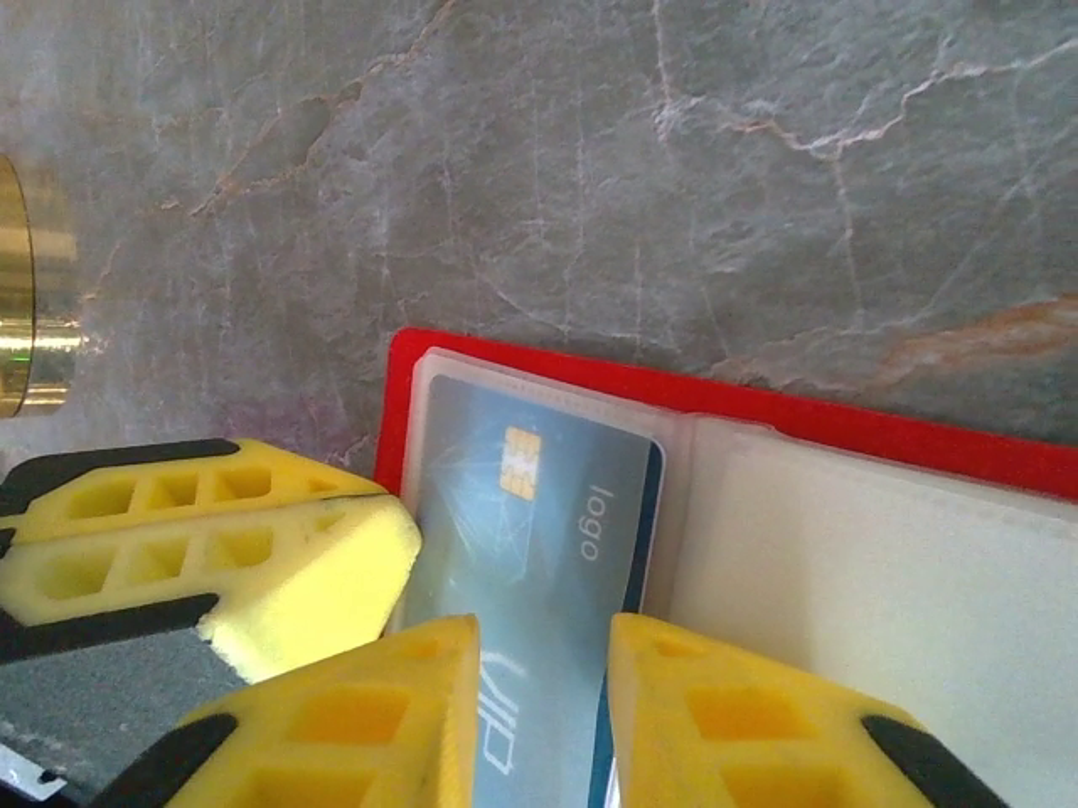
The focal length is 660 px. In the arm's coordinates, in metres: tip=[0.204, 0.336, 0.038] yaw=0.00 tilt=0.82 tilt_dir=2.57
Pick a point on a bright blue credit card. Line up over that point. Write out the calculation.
Bright blue credit card: at (536, 495)
Going straight down, the gripper lands at: (598, 622)
Error right in the picture ≈ -0.014 m
Error up in the picture ≈ 0.018 m
Picture right, in the arm's axes = (cos(yaw), sin(yaw)) = (cos(0.00), sin(0.00)) = (1.000, 0.000)
Picture up, in the arm's axes = (-sin(yaw), cos(yaw)) = (0.000, 1.000)
Move = error right × picture right + error up × picture up = -0.014 × (1.000, 0.000) + 0.018 × (0.000, 1.000) = (-0.014, 0.018) m
Target = tip + move = (0.204, 0.336) + (-0.014, 0.018) = (0.190, 0.354) m
Length of the move = √((-0.014)² + 0.018²) = 0.023 m
Lined up to begin with (within 0.02 m)? 0.023 ≥ 0.02, so no
